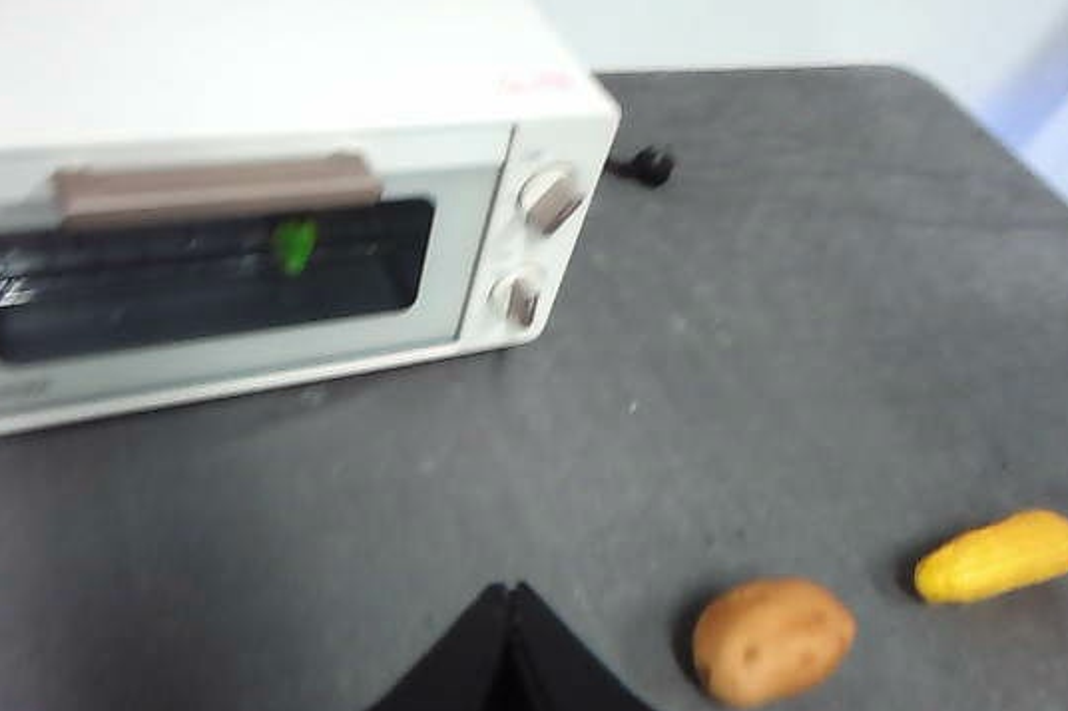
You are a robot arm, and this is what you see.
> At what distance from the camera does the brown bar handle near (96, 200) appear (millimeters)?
363 millimeters
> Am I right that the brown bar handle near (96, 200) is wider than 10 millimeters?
yes
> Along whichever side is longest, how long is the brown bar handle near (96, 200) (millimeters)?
131 millimeters
